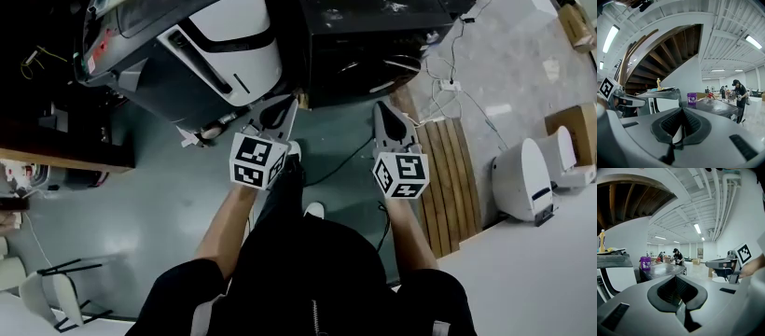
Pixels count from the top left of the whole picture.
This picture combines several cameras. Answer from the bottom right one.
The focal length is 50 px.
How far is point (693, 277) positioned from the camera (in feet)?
8.505

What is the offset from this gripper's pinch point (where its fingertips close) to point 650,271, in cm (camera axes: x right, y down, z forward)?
(-39.3, 20.7, 43.7)

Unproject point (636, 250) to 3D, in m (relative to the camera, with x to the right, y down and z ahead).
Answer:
(-1.370, -0.053, 1.200)

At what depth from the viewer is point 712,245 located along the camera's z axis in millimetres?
4719

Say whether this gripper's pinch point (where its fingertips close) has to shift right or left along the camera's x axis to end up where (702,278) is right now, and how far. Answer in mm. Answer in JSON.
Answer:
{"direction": "right", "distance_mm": 1163}

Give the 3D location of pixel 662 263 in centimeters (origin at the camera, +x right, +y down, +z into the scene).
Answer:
(-39.4, 25.7, 101.9)

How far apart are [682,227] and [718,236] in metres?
2.957

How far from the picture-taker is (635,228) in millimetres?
1063

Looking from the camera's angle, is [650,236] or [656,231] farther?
[650,236]

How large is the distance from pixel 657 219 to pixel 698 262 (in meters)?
4.743

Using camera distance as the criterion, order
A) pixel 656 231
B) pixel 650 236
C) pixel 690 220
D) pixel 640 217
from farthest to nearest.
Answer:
pixel 650 236, pixel 656 231, pixel 690 220, pixel 640 217

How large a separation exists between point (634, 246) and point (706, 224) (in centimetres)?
343.7

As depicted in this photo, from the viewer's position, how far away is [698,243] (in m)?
5.140

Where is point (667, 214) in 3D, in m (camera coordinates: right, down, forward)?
(-0.414, -1.268, 1.367)

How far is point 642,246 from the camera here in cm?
139.0

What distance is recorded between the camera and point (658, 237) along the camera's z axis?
3645 mm

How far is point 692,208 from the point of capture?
4.603ft

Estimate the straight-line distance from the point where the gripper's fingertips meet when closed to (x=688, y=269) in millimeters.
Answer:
3280

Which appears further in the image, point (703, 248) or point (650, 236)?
point (703, 248)

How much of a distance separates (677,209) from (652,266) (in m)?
1.722

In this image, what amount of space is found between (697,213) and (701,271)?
3.413 m

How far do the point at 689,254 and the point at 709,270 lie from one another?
2906 mm

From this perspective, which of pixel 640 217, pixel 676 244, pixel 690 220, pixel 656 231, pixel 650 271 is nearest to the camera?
pixel 650 271

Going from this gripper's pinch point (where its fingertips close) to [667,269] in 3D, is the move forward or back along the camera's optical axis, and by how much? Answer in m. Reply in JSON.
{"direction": "forward", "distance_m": 0.580}

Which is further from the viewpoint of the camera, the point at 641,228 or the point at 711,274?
the point at 711,274

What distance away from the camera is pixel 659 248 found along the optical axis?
5.610 metres

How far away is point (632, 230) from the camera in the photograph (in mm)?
996
